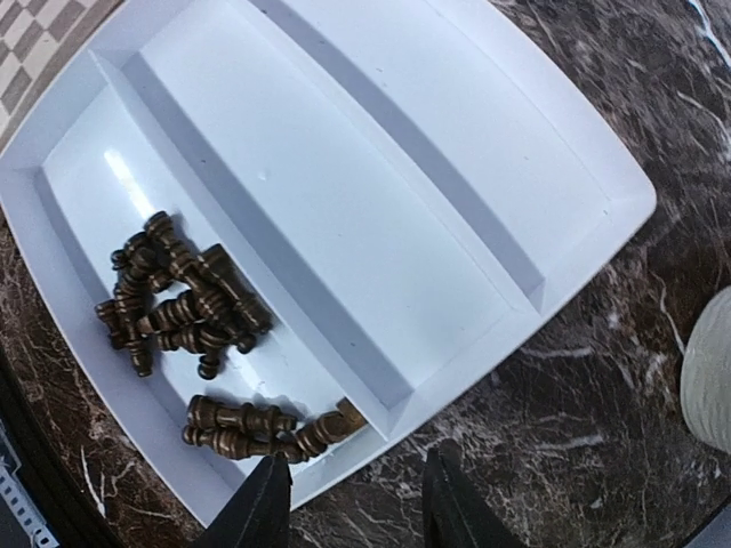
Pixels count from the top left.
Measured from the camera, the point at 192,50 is 19.0 centimeters away.
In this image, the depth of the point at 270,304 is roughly 17.4 centimeters.
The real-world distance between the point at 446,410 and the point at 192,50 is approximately 24.2 centimeters.
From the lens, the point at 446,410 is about 18.2 centimeters away.
